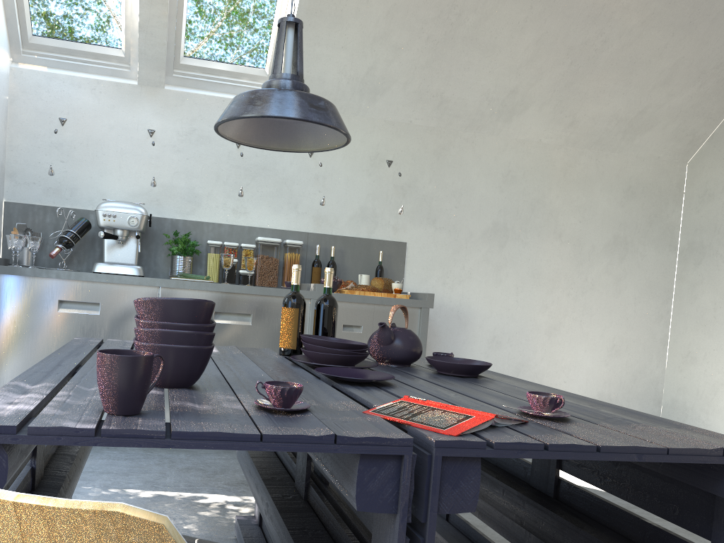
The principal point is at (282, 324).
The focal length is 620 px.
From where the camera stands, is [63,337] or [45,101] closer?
[63,337]

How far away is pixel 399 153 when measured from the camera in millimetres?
4627

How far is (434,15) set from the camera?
4.02 m

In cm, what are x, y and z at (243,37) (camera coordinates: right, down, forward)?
(-27, -195, 420)

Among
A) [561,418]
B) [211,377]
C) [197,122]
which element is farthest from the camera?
[197,122]

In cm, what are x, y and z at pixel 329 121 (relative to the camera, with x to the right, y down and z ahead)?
(13, -58, 178)

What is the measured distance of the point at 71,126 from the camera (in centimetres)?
416

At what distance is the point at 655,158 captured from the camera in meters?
5.06

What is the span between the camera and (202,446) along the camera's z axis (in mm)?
1029

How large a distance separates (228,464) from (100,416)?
260 cm

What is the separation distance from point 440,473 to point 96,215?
3265 mm

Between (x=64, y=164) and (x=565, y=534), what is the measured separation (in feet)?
12.2

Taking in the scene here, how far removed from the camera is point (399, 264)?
4.67m

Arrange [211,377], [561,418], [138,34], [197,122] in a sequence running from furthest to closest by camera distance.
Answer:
[197,122]
[138,34]
[211,377]
[561,418]

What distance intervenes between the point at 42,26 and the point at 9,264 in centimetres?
158

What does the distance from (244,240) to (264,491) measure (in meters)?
2.77

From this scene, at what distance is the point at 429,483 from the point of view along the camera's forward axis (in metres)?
1.13

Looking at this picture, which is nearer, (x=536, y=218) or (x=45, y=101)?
(x=45, y=101)

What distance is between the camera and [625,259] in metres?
5.07

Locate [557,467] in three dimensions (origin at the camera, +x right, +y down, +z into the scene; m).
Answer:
(0.85, 0.45, 1.95)

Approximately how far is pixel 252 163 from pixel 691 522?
357 centimetres

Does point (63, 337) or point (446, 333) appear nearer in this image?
point (63, 337)

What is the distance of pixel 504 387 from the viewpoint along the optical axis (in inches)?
76.6
